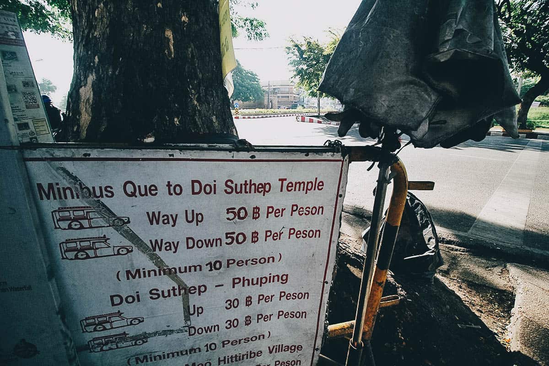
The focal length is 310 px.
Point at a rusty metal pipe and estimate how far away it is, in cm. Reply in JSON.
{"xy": [386, 244], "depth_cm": 118.8}
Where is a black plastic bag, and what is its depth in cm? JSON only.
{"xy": [415, 242], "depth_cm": 200.7}
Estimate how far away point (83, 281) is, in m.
1.022
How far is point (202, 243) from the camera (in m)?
1.061
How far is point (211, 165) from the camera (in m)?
1.009
